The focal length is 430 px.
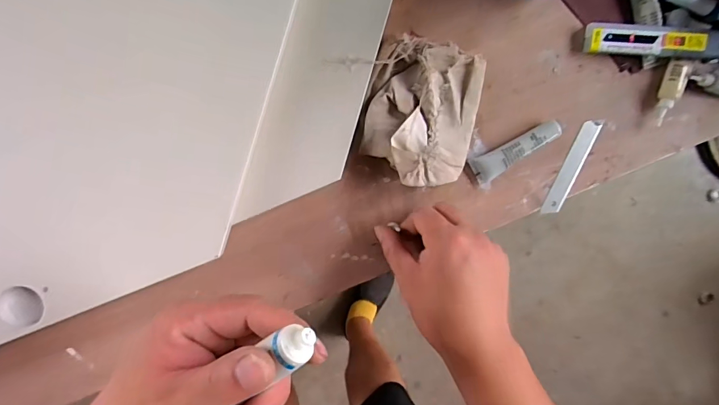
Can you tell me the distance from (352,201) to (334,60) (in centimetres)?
12.6

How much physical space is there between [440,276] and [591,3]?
0.30 m

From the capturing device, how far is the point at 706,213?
1.18 meters

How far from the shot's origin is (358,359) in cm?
89.9

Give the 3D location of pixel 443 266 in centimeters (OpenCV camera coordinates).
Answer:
(6.5, 4.9, 32.9)

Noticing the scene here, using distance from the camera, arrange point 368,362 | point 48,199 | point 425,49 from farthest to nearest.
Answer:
point 368,362, point 48,199, point 425,49

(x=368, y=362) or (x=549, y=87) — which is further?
(x=368, y=362)

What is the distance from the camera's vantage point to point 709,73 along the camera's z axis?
0.41 metres

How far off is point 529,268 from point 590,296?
0.666 ft

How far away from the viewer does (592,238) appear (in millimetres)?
1185

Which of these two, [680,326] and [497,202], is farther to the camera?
[680,326]

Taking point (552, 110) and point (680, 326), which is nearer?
point (552, 110)

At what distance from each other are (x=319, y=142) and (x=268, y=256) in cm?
11.4

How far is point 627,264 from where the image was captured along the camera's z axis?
120.0cm

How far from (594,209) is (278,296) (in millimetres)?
1063

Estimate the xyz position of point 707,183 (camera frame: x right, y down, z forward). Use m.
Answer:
(0.963, -0.053, 1.181)

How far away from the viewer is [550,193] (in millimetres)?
424

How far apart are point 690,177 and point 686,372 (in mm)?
551

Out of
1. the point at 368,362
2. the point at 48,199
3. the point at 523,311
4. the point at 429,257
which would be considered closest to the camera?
the point at 429,257

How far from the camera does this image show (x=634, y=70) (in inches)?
16.17

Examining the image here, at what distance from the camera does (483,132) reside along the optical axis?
0.41 metres

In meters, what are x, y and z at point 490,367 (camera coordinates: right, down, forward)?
(0.097, 0.122, 0.317)

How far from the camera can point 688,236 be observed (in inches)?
46.83
